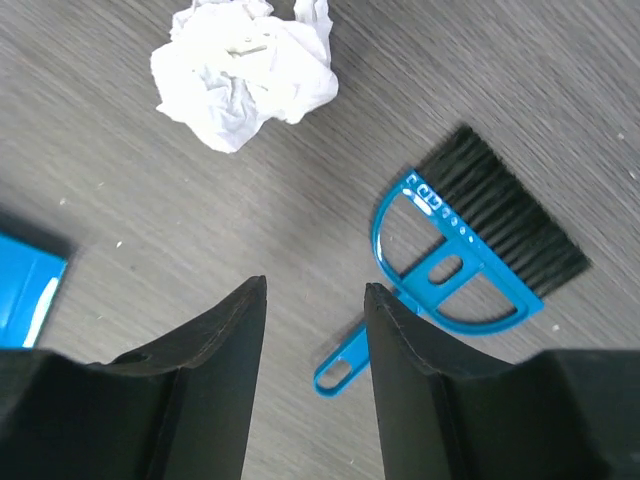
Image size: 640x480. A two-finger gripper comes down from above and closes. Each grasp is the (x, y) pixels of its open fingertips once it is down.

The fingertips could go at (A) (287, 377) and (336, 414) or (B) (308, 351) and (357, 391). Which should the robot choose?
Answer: B

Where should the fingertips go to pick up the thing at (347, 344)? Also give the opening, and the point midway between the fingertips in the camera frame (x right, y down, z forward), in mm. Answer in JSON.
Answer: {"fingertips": [[308, 338], [374, 387]], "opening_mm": 53, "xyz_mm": [13, 73, 231]}

